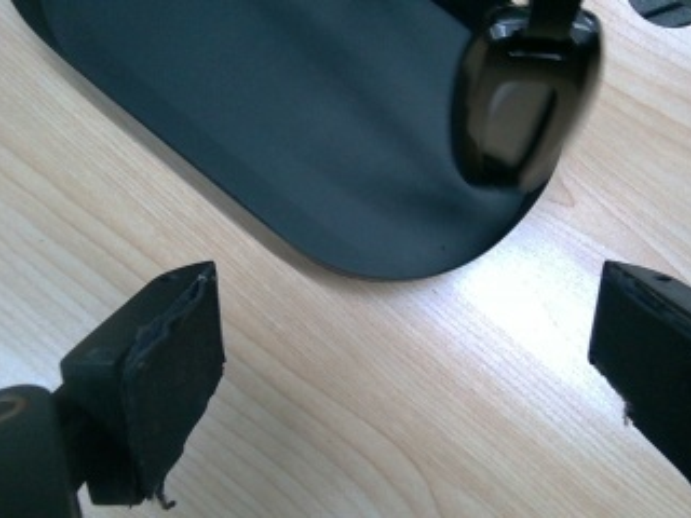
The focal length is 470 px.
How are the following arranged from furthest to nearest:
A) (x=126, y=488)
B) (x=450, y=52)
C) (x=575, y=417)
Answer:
(x=450, y=52), (x=575, y=417), (x=126, y=488)

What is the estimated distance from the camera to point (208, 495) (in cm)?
22.3

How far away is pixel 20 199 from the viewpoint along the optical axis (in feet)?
0.805

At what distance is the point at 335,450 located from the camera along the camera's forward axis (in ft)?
0.729

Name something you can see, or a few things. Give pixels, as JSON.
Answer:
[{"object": "shiny black spoon", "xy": [525, 98]}]

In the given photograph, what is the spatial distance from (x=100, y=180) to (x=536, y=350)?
23.4cm

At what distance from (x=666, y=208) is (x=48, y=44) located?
33.0 cm

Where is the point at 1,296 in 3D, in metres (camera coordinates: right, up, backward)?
(-0.171, -0.019, -0.240)

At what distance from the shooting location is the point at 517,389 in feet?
0.724

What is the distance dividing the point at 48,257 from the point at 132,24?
13.1cm

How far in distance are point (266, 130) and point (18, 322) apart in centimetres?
15.6

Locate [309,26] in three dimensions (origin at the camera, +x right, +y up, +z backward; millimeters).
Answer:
(-19, 123, -249)

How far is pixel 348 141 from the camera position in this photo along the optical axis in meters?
0.240

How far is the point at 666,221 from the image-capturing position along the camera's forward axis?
227 millimetres

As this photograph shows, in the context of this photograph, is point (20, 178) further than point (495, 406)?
Yes

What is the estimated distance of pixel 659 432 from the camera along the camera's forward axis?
0.076 m

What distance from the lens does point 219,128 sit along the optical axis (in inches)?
9.62

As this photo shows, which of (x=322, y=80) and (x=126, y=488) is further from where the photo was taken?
(x=322, y=80)
